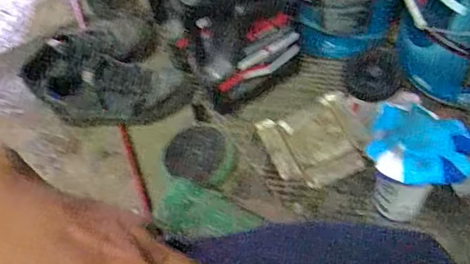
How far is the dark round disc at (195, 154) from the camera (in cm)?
91.0
